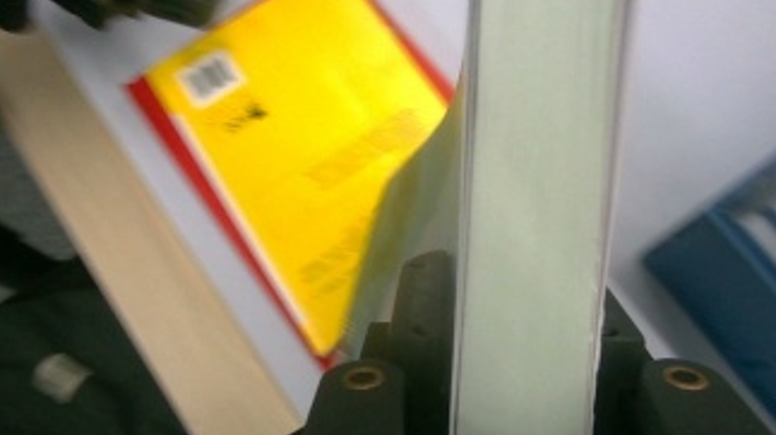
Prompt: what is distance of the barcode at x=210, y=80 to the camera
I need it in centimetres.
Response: Roughly 33.2 centimetres.

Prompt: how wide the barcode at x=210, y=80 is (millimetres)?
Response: It measures about 34 millimetres.

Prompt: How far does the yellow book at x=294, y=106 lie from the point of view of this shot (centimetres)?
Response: The camera is 32.5 centimetres from the yellow book at x=294, y=106.

